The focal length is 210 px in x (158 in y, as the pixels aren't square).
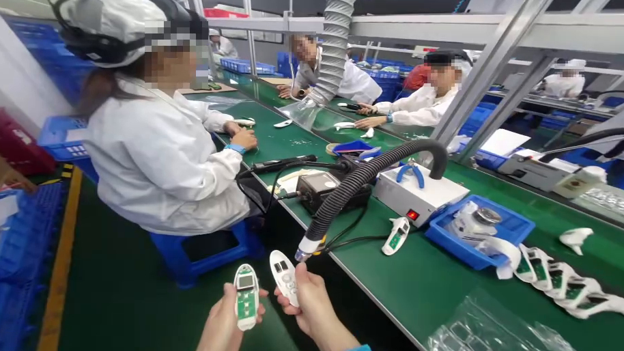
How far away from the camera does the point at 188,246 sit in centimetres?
88.4

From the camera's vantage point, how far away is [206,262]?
970 mm

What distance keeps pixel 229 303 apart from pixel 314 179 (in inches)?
12.36

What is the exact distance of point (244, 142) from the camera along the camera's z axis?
27.74 inches

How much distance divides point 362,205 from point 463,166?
59.1 centimetres

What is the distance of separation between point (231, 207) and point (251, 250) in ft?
1.704

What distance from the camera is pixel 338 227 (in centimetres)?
47.4

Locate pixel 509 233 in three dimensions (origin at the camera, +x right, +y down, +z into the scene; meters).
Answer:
(0.474, 0.186, 0.482)

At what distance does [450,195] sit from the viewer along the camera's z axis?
443 mm

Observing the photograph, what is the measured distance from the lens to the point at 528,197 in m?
0.742

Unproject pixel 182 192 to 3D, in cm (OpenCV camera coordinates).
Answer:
(-31.3, 5.6, 53.7)

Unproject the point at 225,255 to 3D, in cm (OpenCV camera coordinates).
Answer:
(-39.6, 49.3, 101.2)

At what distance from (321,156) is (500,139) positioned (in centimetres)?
83.9

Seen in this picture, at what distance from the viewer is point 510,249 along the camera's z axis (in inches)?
14.46

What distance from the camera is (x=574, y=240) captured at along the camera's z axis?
462 mm

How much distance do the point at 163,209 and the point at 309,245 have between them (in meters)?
0.500

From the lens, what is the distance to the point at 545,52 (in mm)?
487

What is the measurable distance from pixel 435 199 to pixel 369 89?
61.67 inches
